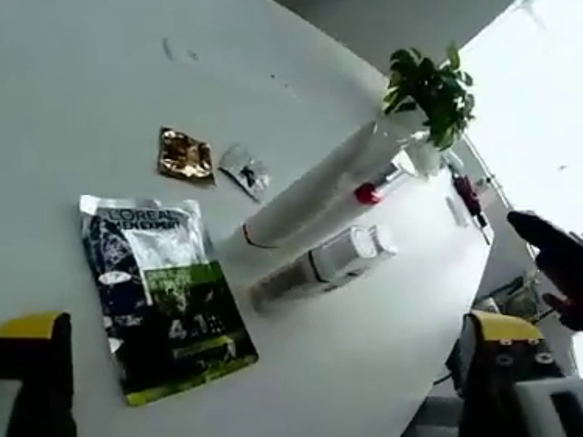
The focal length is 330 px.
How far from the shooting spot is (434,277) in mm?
636

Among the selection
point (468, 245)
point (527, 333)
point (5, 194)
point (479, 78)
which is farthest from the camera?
point (479, 78)

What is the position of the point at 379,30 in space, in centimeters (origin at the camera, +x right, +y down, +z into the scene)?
(79.5, -159.3, 244.4)

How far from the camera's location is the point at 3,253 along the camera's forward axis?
156 mm

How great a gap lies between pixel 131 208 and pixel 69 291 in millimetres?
92

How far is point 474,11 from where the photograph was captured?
1941 mm

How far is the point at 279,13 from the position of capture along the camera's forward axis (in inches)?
37.86

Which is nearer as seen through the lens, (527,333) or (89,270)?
(527,333)

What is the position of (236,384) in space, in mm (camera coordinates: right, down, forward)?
(-42, 136, 239)

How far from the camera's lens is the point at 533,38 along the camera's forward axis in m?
1.749

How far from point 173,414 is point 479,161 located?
99.63 inches

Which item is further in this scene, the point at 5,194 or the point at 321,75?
the point at 321,75

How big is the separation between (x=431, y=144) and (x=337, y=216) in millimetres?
951

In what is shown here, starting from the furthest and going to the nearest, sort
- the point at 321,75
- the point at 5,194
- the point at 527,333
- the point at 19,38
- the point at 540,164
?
1. the point at 540,164
2. the point at 321,75
3. the point at 19,38
4. the point at 5,194
5. the point at 527,333

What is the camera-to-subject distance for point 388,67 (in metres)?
2.462

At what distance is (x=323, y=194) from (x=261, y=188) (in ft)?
0.526

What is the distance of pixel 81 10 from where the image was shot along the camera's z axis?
304 mm

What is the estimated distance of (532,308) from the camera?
1.683 m

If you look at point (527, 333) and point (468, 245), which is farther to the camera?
point (468, 245)

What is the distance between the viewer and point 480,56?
2060 mm

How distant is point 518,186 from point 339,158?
2.486 metres

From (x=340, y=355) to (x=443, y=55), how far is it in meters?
2.595

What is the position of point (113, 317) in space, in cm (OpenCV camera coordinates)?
(-12.0, 7.2, 19.6)
